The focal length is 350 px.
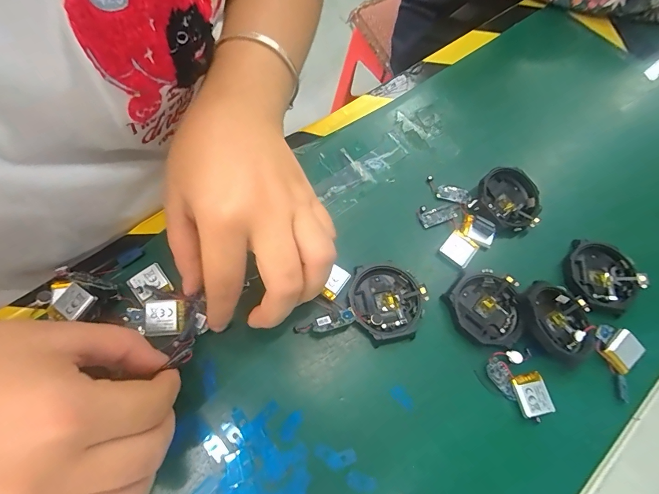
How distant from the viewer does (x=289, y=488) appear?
19.3cm

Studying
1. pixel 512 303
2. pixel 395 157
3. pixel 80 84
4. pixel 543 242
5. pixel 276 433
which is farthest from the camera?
pixel 543 242

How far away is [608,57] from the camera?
0.36m

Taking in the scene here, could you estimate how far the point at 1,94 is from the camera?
0.15 m

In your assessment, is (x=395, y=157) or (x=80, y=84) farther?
(x=395, y=157)

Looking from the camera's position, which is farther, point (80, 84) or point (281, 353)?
point (281, 353)

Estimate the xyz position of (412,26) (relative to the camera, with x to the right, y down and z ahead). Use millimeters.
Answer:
(141, -374, 599)

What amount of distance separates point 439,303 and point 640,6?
0.40 metres

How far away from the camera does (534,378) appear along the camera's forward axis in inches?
8.72

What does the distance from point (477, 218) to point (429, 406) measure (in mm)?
134

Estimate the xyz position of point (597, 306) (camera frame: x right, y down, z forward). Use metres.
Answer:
(0.182, 0.040, 0.240)

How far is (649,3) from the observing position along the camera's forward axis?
0.37 m

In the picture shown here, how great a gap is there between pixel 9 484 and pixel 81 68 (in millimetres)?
165

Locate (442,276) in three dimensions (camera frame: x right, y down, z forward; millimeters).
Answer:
(80, 21, 250)

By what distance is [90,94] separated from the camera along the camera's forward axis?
16.9 centimetres

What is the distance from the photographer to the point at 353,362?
223 mm

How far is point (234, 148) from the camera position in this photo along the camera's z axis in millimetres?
188

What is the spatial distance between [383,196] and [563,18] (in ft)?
1.03

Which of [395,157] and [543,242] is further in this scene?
[543,242]

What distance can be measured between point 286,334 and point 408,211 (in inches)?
5.06

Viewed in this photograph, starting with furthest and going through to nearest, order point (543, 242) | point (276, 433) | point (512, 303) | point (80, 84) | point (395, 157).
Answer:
1. point (543, 242)
2. point (395, 157)
3. point (512, 303)
4. point (276, 433)
5. point (80, 84)

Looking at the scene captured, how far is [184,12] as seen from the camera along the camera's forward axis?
0.564ft

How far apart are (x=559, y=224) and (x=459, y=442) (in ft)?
1.26
